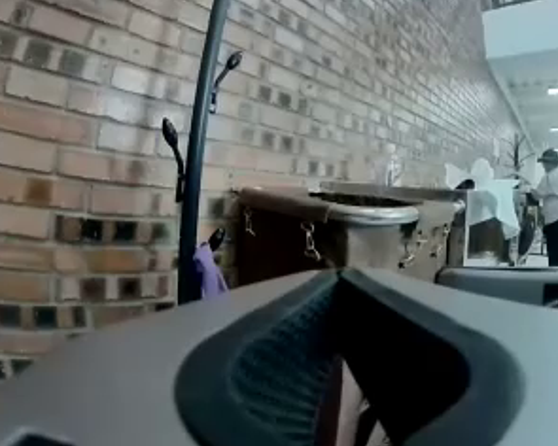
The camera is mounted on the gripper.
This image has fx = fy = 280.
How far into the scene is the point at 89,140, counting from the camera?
Approx. 51.3 centimeters.
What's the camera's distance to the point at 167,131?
Approx. 38.8 centimeters.
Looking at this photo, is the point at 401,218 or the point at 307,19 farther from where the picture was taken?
The point at 307,19.
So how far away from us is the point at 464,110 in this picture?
Approx. 182.0 centimeters.
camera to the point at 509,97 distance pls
Approx. 321.9 centimeters.
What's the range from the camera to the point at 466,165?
Approx. 194.4 centimeters.
